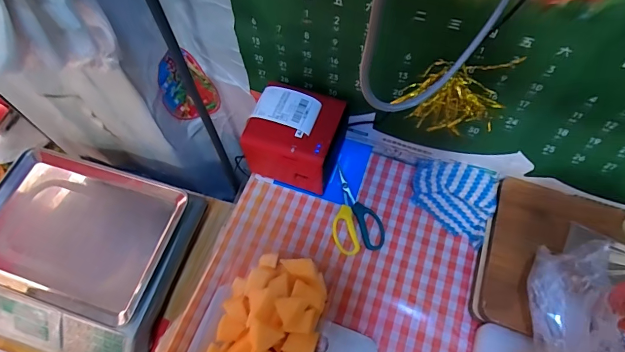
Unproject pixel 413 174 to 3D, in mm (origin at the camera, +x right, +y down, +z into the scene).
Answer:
(165, -2, 624)

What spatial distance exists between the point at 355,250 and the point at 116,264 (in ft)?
1.32

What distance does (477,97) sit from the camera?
44.3 cm

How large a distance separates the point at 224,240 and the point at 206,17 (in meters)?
0.32

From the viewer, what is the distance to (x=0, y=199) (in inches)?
24.92

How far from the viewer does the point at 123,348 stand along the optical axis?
58.3 cm

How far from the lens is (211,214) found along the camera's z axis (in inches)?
30.69

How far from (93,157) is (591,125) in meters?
0.87

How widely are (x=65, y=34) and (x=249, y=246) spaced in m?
0.35

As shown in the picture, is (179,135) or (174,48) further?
(179,135)

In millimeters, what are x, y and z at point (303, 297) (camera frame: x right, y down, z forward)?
(-12, 156, 490)

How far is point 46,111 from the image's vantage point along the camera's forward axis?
68.2cm

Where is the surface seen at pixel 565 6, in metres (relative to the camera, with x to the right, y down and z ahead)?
(0.241, -0.162, 0.363)

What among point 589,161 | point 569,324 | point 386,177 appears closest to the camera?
point 569,324

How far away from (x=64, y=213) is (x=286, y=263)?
0.46m

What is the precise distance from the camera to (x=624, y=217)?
547 mm

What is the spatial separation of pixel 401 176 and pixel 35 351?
27.79 inches

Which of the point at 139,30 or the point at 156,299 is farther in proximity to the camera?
the point at 156,299

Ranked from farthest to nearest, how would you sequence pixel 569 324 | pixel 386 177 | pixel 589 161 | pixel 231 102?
pixel 231 102 > pixel 386 177 > pixel 589 161 > pixel 569 324

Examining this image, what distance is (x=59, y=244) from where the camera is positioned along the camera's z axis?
0.69 meters

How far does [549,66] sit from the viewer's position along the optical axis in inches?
16.64

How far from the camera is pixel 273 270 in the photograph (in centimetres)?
52.0

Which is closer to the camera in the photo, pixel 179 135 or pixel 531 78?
pixel 531 78
